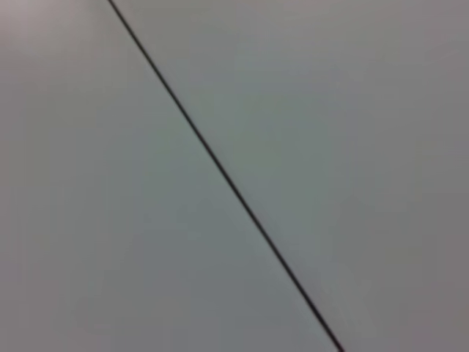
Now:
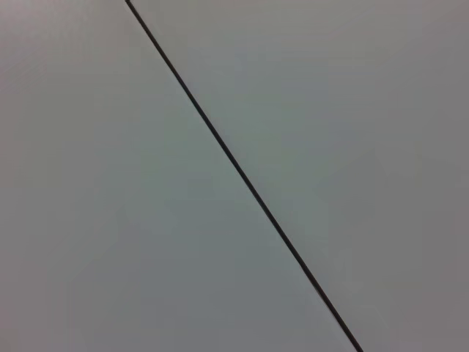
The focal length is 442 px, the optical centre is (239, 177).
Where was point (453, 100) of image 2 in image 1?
[448, 140]
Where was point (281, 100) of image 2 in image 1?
[279, 137]
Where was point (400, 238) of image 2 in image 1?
[397, 277]
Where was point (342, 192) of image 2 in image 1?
[339, 229]
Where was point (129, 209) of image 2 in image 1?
[129, 243]
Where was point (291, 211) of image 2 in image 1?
[289, 248]
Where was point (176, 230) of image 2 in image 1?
[176, 265]
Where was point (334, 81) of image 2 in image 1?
[331, 119]
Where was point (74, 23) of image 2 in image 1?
[79, 58]
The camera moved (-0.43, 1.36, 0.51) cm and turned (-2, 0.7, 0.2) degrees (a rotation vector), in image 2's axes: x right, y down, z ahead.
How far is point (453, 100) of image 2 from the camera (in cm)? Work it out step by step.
Same point in image 1: (448, 140)
Lens distortion: small
Without the rotation = (448, 140) rotated by (2, -0.7, -0.2) degrees = (442, 124)
Parallax in y = 124 - 100 = 24 px
Pixels from centre = 124 - 177 = -53 px
Depth = (focal length * move down - pixels from centre * move ahead) / parallax = (442 * 1.36 - (-53) * 0.51) / 24 = (601.12 - (-27.03)) / 24 = 628.15 / 24 = 26.2 cm
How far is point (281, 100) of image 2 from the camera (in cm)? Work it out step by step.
Same point in image 1: (279, 137)
Lens distortion: small
Without the rotation = (279, 137) rotated by (2, -0.7, -0.2) degrees = (274, 121)
Parallax in y = 121 - 100 = 21 px
Pixels from centre = 121 - 177 = -56 px
Depth = (focal length * move down - pixels from centre * move ahead) / parallax = (442 * 1.36 - (-56) * 0.51) / 21 = (601.12 - (-28.56)) / 21 = 629.68 / 21 = 30.0 cm
